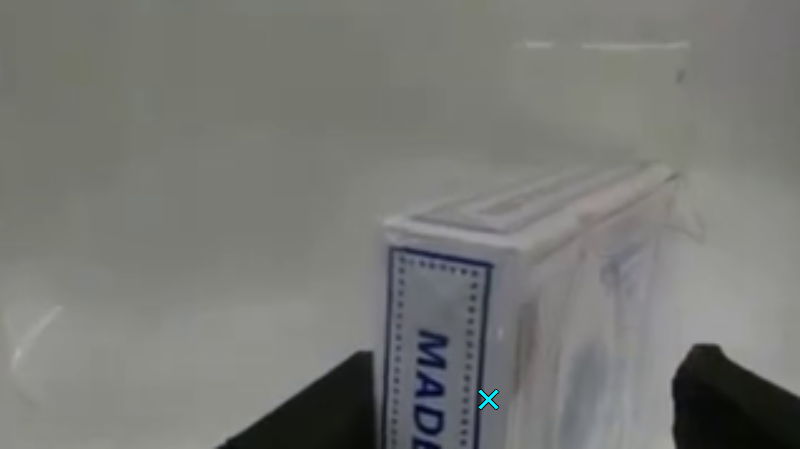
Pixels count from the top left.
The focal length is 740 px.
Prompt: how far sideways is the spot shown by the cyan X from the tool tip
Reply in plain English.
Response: For the spot shown by the cyan X: 0.7 cm left.

